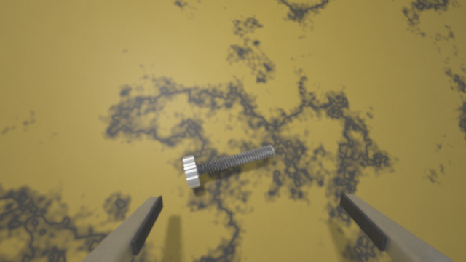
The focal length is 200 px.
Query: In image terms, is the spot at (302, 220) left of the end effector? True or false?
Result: false
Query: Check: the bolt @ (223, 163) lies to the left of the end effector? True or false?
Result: true
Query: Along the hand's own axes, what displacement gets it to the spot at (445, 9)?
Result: right 8.2 inches, then up 5.0 inches, then forward 5.3 inches
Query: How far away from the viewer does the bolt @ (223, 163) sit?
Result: 4.7 inches
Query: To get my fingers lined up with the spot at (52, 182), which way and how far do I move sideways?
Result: left 4.5 inches
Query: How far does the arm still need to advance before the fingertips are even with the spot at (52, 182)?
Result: 0.7 inches
